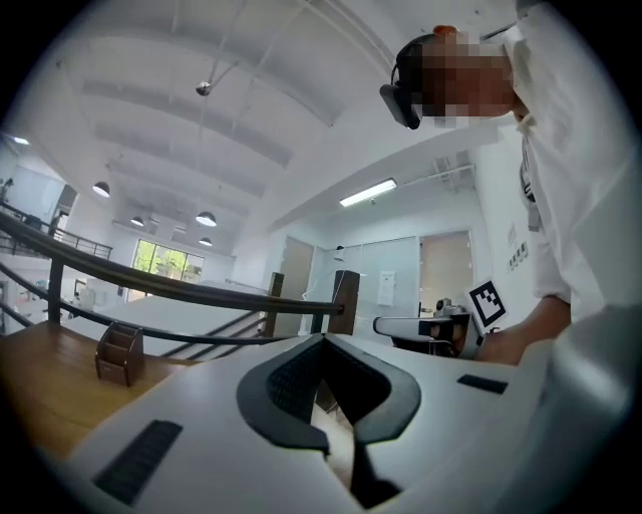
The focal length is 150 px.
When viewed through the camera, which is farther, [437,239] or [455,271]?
[437,239]

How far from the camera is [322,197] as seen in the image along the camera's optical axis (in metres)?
1.72

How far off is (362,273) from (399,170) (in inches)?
100.31

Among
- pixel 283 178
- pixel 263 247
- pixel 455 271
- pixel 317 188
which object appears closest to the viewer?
pixel 317 188

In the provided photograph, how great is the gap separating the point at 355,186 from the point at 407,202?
6.840ft

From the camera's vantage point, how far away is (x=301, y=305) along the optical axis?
866 millimetres

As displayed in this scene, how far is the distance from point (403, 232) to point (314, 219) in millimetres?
2650

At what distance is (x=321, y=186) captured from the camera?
5.456ft

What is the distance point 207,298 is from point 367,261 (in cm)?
320.6

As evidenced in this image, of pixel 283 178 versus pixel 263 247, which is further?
pixel 263 247

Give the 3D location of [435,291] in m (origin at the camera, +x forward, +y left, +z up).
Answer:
(2.322, -2.077, -0.594)

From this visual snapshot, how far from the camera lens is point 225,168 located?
3149 millimetres

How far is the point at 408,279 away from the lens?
2629mm

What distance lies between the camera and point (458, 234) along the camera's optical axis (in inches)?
84.59

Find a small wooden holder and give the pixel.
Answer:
(118, 351)

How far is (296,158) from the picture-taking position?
9.046 ft

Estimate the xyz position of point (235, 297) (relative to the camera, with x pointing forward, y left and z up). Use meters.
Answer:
(0.630, 0.388, -0.178)

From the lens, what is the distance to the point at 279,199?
2.76 meters
